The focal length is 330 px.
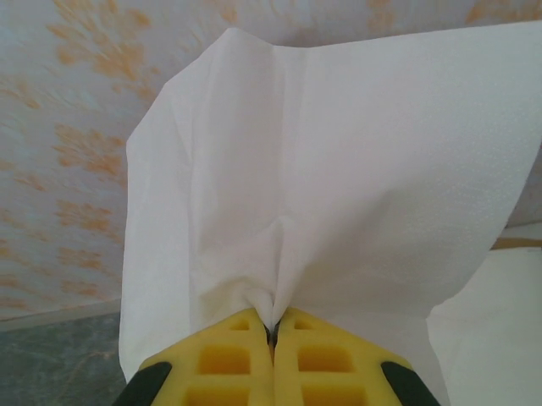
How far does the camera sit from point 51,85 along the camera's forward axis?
0.20 m

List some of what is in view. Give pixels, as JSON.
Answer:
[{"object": "white napkin", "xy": [339, 169]}]

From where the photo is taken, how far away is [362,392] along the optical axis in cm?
5.7

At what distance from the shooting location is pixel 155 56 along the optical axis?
0.19 metres

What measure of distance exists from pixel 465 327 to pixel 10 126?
359mm

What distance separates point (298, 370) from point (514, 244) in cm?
27.5

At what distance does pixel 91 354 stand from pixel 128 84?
37.7 cm

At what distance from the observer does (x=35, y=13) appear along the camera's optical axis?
168mm

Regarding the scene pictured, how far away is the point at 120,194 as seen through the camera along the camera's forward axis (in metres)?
0.28

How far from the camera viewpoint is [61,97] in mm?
208

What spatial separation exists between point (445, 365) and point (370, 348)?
0.22 meters

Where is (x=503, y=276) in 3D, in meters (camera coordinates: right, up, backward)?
(0.179, -0.059, -0.256)

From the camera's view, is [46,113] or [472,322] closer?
[46,113]

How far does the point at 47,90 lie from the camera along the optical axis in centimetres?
20.4

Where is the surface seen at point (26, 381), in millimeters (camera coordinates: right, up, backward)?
(-330, -241, -438)

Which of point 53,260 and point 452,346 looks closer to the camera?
point 452,346

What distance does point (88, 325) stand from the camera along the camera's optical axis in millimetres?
451

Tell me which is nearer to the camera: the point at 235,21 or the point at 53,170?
the point at 235,21
